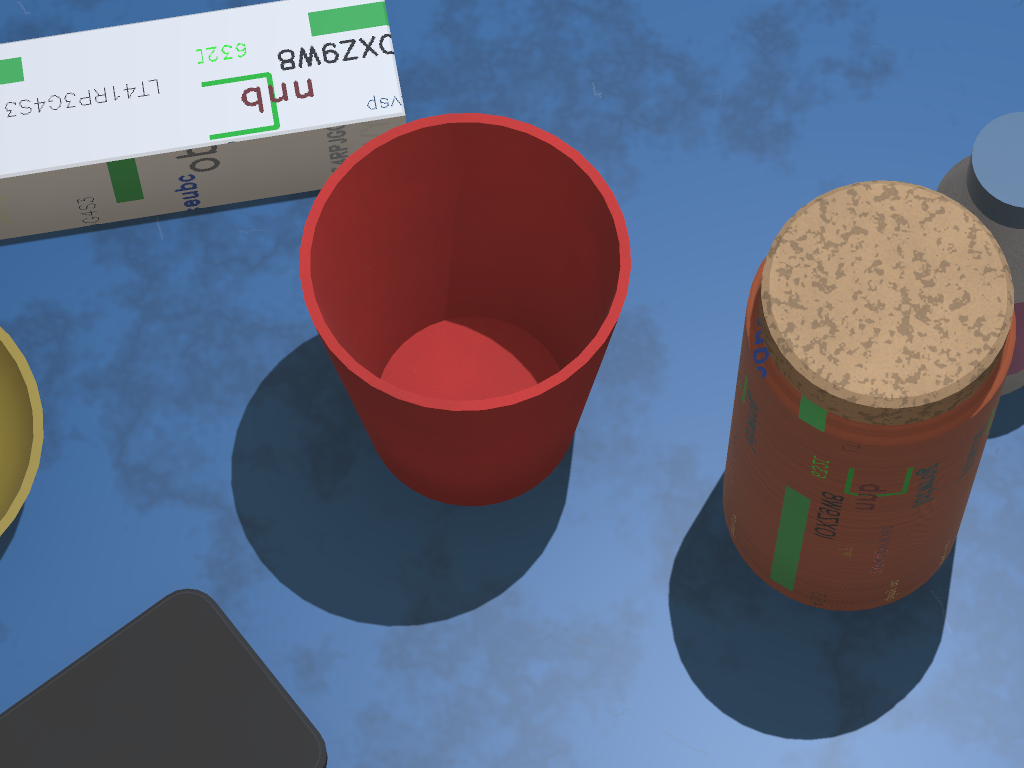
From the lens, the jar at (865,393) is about 86 cm away.
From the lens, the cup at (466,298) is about 102 cm away.
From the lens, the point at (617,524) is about 100 cm away.
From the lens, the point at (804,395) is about 87 cm away.
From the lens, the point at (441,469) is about 97 cm away.
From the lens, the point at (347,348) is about 97 cm away.
